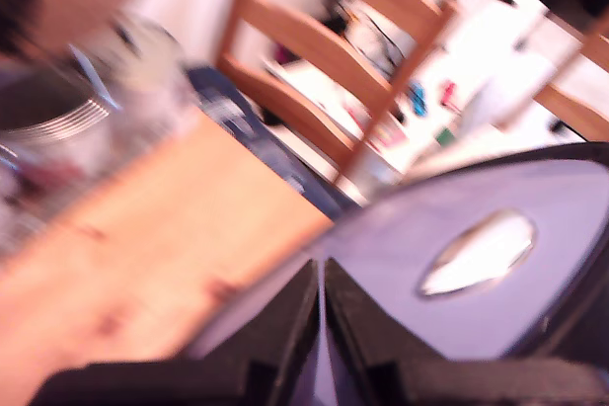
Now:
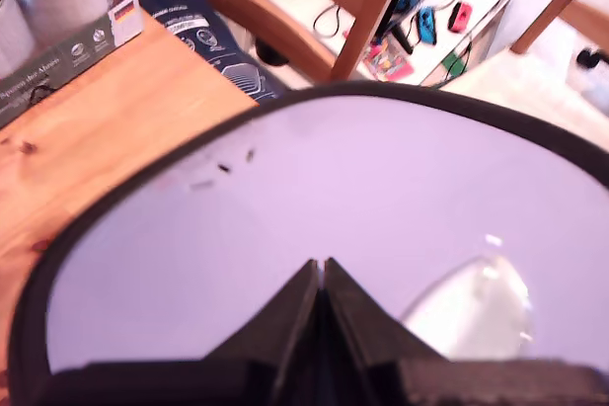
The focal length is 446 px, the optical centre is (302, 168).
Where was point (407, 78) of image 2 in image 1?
[403, 147]
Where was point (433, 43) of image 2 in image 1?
[424, 115]
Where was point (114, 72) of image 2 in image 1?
[171, 162]
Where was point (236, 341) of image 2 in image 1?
on the gripper
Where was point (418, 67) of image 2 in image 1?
[412, 137]
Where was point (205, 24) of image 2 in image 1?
[237, 109]
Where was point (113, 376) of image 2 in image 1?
on the gripper
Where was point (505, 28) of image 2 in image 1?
[486, 101]
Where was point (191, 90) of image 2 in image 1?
[238, 178]
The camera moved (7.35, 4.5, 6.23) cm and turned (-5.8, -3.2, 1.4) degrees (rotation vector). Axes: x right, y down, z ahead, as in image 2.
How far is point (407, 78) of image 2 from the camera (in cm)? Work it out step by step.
Same point in image 1: (403, 147)
Lens distortion: small
With the camera's turn undone = (403, 147) rotated by (5.8, 3.2, -1.4) degrees = (430, 98)
Disparity in x = 430 − 407 = 23 px
Pixels from centre = 430 − 302 = 128 px
Depth = (focal length × move right − pixels from centre × move ahead) / disparity = (446 × 7.35 − 128 × 6.23) / 23 = (3278.1 − 797.44) / 23 = 2480.66 / 23 = 107.9 cm
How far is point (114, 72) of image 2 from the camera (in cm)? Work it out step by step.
Same point in image 1: (171, 162)
Lens distortion: small
With the camera's turn undone = (171, 162) rotated by (5.8, 3.2, -1.4) degrees = (196, 120)
Disparity in x = 196 − 114 = 82 px
Pixels from centre = 196 − 302 = -106 px
Depth = (focal length × move right − pixels from centre × move ahead) / disparity = (446 × 7.35 − (-106) × 6.23) / 82 = (3278.1 − (-660.38)) / 82 = 3938.48 / 82 = 48.0 cm
